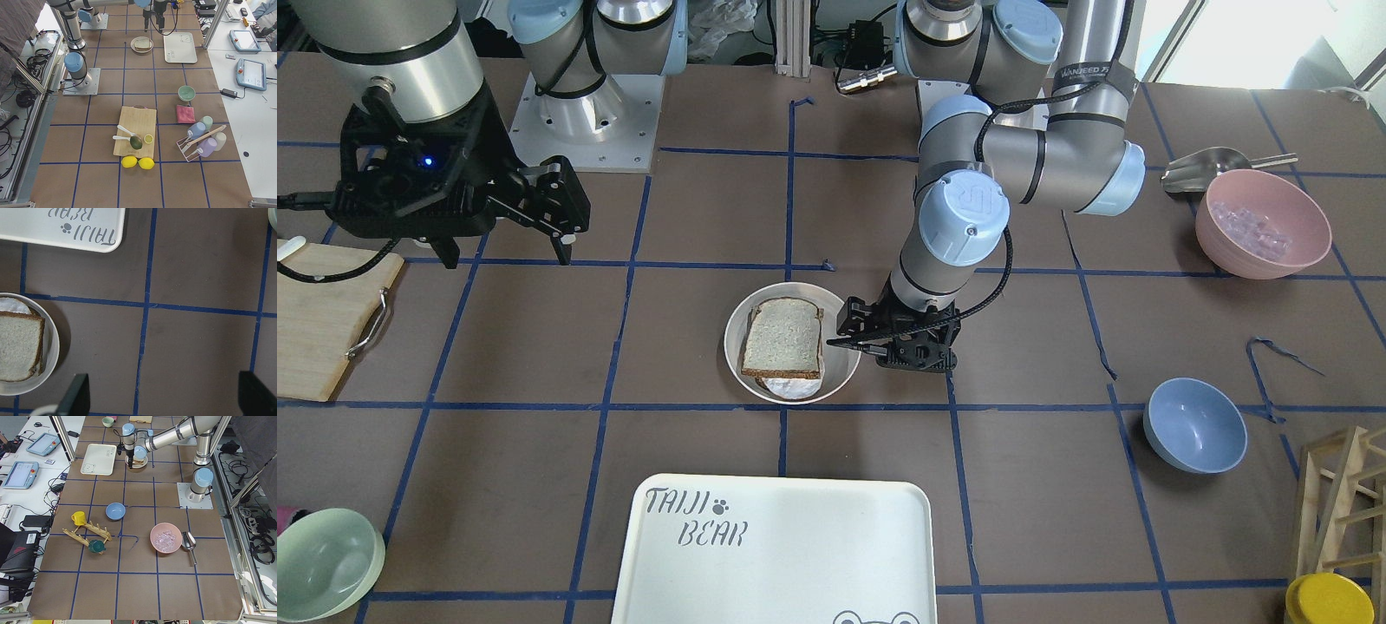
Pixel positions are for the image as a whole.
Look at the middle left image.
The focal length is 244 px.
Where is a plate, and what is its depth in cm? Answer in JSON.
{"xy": [54, 348], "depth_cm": 49.0}
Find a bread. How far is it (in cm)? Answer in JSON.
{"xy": [10, 344], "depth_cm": 45.5}
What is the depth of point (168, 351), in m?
0.510
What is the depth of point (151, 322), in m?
0.502
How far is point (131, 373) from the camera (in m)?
0.509
